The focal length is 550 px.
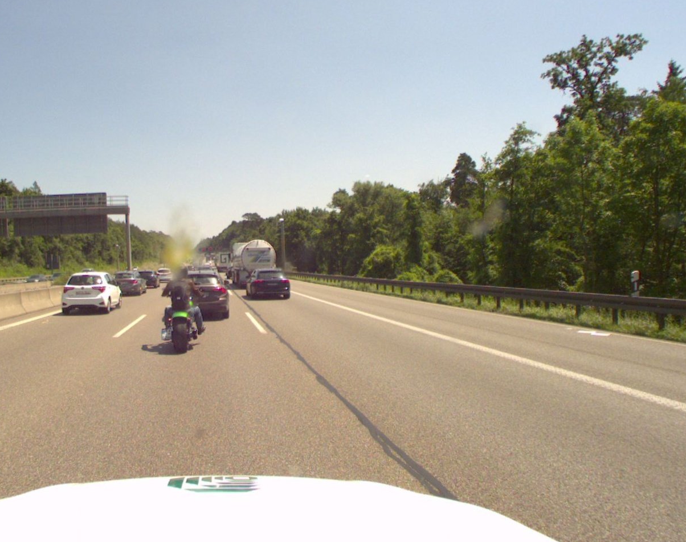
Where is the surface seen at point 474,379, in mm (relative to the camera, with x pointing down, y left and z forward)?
(1423, -1619, 8015)

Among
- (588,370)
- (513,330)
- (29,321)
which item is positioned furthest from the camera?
(29,321)

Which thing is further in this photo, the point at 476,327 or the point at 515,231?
the point at 515,231

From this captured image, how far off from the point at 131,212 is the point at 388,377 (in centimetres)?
4944

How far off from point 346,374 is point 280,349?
8.45 ft

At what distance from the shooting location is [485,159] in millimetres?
43789

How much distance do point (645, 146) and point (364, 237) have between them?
44.5 meters

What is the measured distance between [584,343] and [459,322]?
411 centimetres

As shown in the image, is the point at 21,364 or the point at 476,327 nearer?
the point at 21,364

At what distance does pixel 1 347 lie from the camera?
32.9 feet

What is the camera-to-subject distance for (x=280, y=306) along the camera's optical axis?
849 inches

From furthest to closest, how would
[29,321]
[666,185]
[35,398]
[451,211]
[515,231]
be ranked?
[451,211], [515,231], [666,185], [29,321], [35,398]

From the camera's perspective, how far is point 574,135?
3045cm

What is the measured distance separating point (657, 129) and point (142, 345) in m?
25.1

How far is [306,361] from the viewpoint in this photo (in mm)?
9130

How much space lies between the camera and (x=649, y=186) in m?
31.0

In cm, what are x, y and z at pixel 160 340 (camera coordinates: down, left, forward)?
(148, 389, 1121)

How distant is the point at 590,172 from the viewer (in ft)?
103

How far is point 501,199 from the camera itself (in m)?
38.8

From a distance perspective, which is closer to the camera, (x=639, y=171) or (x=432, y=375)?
(x=432, y=375)

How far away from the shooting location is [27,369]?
25.6 ft

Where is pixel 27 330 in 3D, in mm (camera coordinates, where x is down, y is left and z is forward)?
(1574, 8272, 13016)

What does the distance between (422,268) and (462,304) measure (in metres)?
36.4
